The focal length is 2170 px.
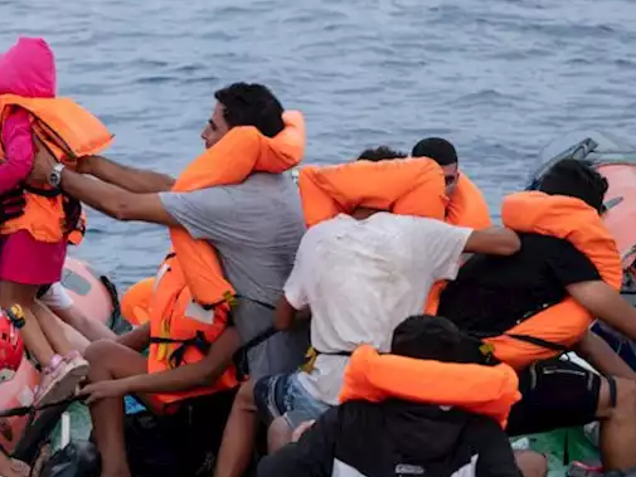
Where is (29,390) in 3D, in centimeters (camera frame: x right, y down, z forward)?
(-110, 58, 827)

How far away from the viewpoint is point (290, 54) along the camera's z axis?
2273 cm

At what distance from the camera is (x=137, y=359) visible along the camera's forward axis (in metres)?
7.58

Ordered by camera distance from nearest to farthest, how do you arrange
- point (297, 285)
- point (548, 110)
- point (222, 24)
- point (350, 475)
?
point (350, 475)
point (297, 285)
point (548, 110)
point (222, 24)

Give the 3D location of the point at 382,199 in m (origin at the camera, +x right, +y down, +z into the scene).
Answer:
(0.20, -0.12, 6.80)

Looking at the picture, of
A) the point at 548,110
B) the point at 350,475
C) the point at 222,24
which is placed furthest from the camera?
the point at 222,24

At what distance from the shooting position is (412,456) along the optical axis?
18.7 ft

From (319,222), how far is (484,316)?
1.99 ft

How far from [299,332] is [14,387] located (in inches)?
61.3

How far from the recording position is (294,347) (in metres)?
7.19

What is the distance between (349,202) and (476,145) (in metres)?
11.7

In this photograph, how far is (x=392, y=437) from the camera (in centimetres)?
571

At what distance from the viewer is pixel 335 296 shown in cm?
671

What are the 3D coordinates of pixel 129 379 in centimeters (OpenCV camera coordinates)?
(-64, 48, 732)

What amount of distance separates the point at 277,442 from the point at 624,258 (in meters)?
3.57

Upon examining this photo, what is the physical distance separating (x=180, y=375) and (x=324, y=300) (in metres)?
0.79

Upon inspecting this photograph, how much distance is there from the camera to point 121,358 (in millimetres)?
7607

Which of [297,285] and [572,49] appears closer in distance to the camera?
[297,285]

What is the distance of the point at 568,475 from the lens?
766 centimetres

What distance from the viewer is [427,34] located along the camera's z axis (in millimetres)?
23605

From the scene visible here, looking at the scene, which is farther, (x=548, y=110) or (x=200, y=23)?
(x=200, y=23)

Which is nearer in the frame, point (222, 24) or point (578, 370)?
point (578, 370)

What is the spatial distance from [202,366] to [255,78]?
13848 mm
